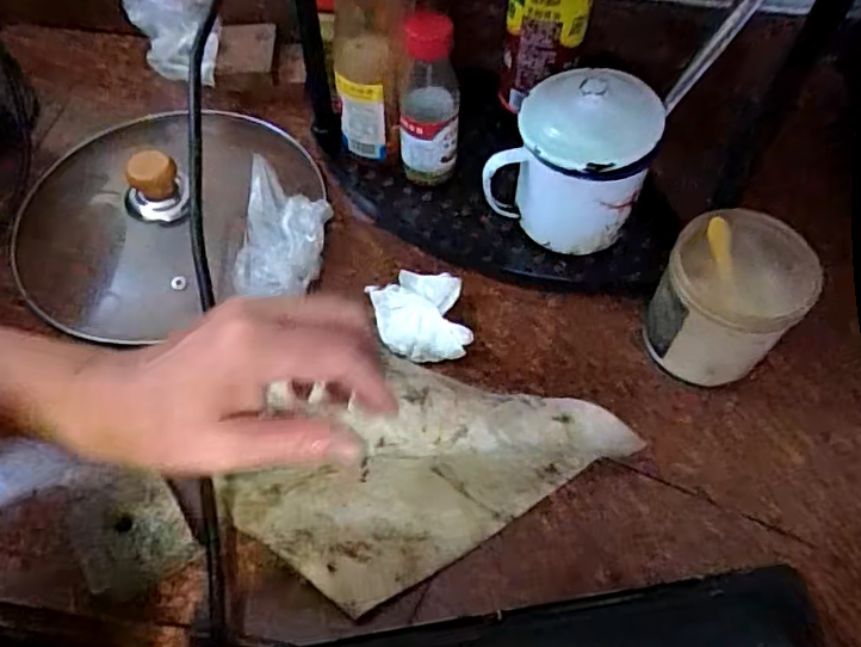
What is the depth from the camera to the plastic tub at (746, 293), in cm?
44.5
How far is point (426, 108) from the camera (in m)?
0.484
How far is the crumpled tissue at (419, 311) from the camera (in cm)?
47.1
